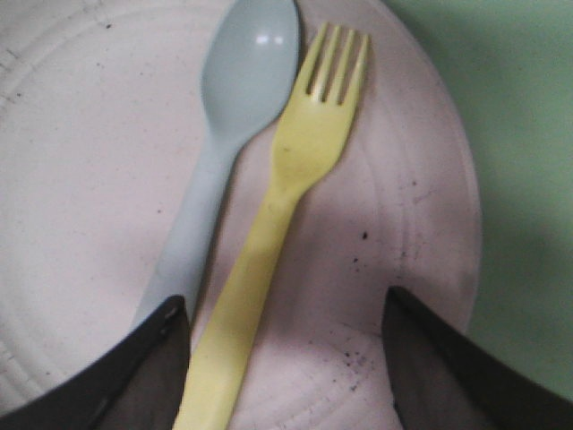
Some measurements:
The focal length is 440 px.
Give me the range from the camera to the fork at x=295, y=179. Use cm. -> 15.3 cm.
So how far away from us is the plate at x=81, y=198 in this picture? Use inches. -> 6.4 in.
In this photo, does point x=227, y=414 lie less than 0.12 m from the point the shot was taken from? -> No.
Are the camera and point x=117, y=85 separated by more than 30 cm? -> No.
